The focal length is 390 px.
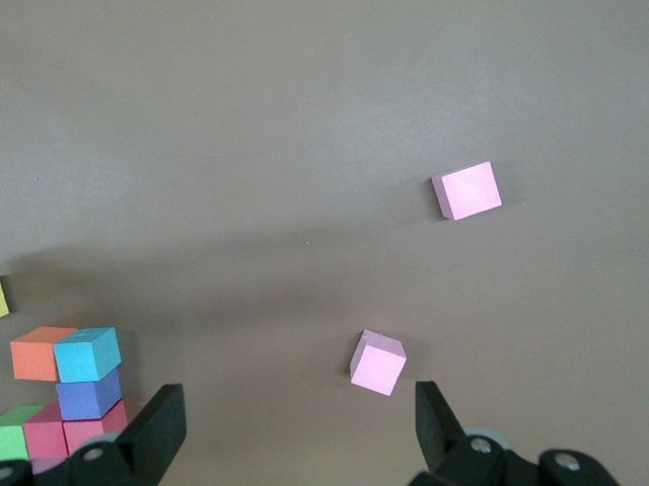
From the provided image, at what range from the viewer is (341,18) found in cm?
52.5

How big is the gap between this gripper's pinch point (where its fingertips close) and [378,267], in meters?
0.424

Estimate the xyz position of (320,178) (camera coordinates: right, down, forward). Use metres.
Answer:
(-0.008, -0.094, 0.561)

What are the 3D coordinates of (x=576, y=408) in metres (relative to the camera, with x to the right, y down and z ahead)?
(0.385, 0.254, 0.600)

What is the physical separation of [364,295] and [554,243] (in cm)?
28.2

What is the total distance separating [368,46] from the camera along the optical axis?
0.529 metres

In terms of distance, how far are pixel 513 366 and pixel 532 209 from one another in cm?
23.9

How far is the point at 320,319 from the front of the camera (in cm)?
59.6

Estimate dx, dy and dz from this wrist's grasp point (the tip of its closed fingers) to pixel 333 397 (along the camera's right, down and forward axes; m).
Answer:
(0.021, 0.181, 0.453)

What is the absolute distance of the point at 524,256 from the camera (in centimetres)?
56.5

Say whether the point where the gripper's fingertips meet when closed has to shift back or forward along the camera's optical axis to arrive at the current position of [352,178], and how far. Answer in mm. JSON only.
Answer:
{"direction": "forward", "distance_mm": 395}

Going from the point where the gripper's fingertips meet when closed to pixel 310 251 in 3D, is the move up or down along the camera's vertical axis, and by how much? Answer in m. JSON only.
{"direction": "up", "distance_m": 0.049}

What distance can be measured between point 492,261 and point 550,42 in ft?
0.999

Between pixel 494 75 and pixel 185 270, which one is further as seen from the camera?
pixel 185 270

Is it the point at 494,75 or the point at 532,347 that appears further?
the point at 532,347

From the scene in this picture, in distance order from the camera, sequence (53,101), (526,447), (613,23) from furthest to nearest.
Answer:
(526,447)
(53,101)
(613,23)

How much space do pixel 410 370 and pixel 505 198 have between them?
291 millimetres

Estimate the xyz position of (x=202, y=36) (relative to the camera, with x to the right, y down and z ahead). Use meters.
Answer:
(-0.172, -0.287, 0.537)

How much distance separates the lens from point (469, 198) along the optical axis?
49.5 centimetres

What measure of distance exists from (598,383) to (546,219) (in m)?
0.270

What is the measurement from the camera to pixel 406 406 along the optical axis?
61.3 centimetres

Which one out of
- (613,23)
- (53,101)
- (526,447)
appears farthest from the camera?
(526,447)

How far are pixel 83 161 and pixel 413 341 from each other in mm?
560

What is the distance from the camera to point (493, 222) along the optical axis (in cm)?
55.9

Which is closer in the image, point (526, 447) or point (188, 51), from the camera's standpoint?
point (188, 51)

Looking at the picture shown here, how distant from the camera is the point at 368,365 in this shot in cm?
54.1

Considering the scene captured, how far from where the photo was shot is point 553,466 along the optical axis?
9.4cm
